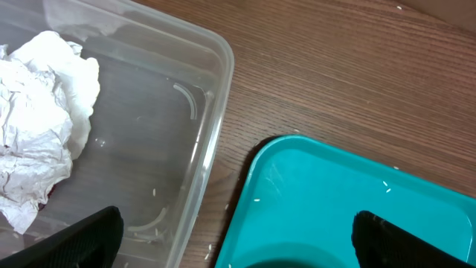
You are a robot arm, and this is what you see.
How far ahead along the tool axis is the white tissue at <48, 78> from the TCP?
4.5 inches
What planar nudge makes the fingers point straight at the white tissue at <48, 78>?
left 5.8 inches and up 1.2 inches
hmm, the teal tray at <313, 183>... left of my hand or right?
right
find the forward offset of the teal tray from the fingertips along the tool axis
5.6 inches
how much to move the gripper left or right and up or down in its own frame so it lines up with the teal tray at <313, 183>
right 3.2 inches and down 3.5 inches
